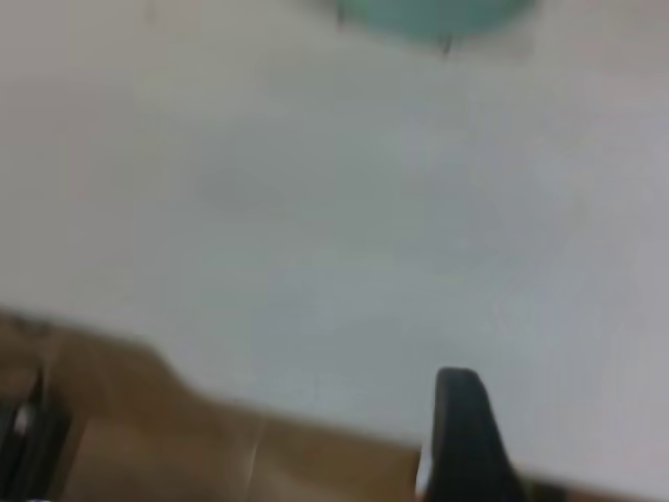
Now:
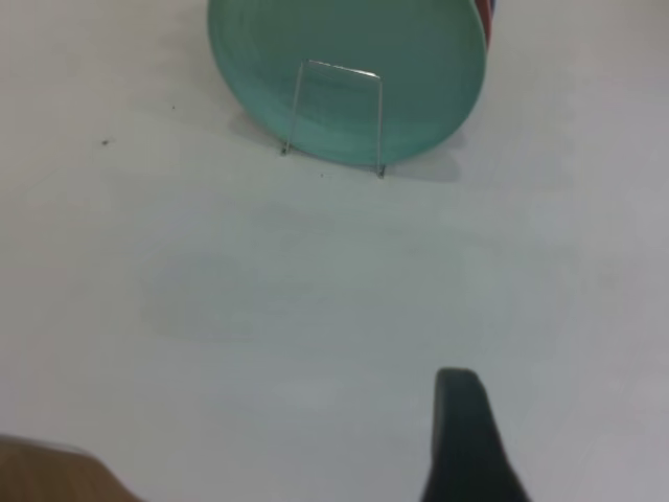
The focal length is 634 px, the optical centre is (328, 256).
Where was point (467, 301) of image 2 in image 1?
[529, 193]
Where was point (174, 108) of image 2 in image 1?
out of view
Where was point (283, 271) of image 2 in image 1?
[337, 156]
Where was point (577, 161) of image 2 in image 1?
[666, 38]
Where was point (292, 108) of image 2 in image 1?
out of view
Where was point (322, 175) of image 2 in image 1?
[381, 49]
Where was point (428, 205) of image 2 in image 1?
[495, 86]
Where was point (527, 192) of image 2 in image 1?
[606, 73]
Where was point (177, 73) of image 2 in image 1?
out of view
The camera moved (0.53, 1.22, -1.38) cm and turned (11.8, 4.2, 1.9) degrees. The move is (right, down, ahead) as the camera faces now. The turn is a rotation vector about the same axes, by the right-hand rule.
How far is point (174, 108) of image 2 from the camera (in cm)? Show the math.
Same point in image 1: out of view, so can't triangulate
Depth by eye ≈ 56.0 cm
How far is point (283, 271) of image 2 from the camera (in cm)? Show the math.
Same point in image 1: (337, 156)
Lens distortion: small
With the camera's turn undone = (337, 156) rotated by (-11.8, -4.2, -1.9) degrees = (289, 288)
Shift in y = 288 − 271 = 17 px
Pixels from centre = 288 − 256 = 32 px
Depth = (focal length × move down − pixels from centre × move ahead) / shift = (634 × 1.22 − 32 × (-1.38)) / 17 = (773.48 − (-44.16)) / 17 = 817.64 / 17 = 48.1 cm
